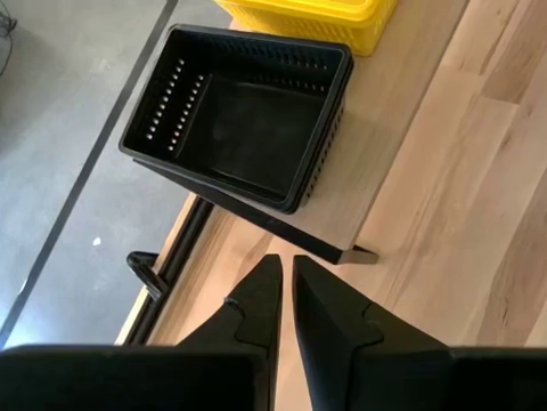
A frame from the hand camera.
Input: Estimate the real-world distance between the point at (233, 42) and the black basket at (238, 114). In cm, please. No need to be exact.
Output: 6 cm
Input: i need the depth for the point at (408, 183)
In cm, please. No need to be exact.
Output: 41 cm
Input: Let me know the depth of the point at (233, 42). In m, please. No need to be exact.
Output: 0.30 m
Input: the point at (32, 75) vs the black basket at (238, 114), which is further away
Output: the point at (32, 75)
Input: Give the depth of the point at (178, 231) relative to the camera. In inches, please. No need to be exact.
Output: 20 in
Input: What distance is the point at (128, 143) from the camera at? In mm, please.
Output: 309 mm
